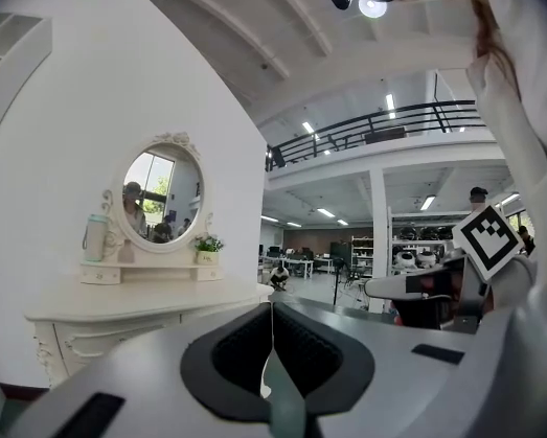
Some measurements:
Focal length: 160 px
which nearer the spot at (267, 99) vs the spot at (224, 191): the spot at (224, 191)
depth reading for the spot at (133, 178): 0.642 metres
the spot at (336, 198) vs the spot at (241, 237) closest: the spot at (241, 237)
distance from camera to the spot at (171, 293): 0.545 metres
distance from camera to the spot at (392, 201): 3.656 metres
